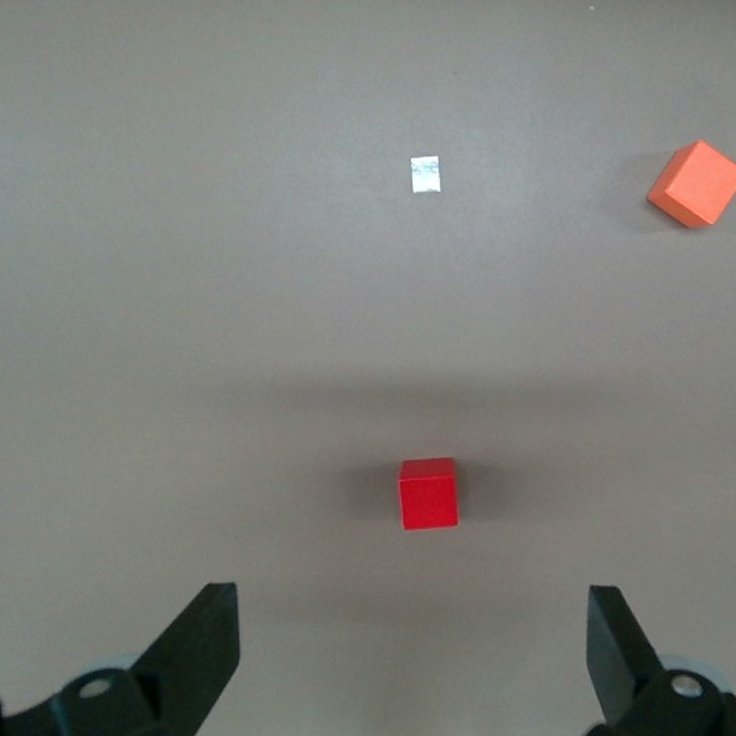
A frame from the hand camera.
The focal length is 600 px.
(1) Seen from the camera, does reaching the orange-red cube at (701,180) from its left put the hand between the red block at (428,497) and the orange-red cube at (701,180)?
Solution: yes
(2) Going straight to the red block at (428,497) from the orange-red cube at (701,180), does the wrist move toward the image's right or left side?
Solution: left
